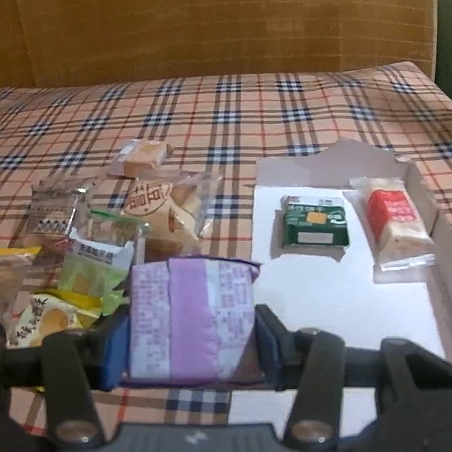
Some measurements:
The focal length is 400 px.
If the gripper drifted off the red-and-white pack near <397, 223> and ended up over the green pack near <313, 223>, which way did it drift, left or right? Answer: Left
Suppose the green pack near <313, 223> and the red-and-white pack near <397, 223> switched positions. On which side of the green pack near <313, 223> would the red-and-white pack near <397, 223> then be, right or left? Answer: Left
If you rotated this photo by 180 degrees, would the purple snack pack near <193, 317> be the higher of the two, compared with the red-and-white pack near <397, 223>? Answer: Yes
